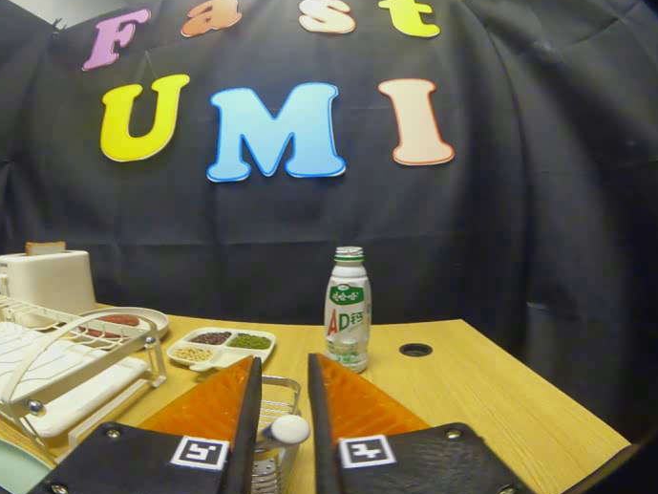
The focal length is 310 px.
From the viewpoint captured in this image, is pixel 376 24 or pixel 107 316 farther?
pixel 376 24

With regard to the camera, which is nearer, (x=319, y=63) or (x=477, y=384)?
(x=477, y=384)

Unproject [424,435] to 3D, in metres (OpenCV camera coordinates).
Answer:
(0.029, 0.060, 0.070)

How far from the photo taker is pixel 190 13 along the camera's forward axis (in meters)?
0.697

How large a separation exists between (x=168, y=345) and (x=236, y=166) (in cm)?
50.7

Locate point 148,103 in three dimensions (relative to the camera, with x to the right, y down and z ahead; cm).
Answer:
(-50.8, -47.6, 70.2)

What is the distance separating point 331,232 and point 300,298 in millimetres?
197

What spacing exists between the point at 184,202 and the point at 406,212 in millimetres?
554

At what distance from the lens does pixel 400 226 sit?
0.745 m

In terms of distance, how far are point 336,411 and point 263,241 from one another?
0.673 metres

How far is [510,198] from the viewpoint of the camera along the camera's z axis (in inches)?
27.74

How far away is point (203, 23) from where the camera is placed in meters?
0.702

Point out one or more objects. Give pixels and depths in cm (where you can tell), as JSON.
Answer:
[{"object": "toaster", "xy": [47, 277], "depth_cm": 40.8}, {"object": "small wire basket", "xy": [277, 442]}, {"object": "wooden table", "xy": [492, 405], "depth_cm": 27.8}, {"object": "green cap", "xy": [350, 254], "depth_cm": 40.0}, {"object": "white dish rack", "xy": [33, 347]}]

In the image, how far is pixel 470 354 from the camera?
450 millimetres

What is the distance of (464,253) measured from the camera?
0.739 metres

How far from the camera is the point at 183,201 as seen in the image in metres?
0.724

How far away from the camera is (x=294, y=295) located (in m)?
0.746

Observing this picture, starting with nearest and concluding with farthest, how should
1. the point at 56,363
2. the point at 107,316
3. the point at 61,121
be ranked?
the point at 56,363
the point at 107,316
the point at 61,121
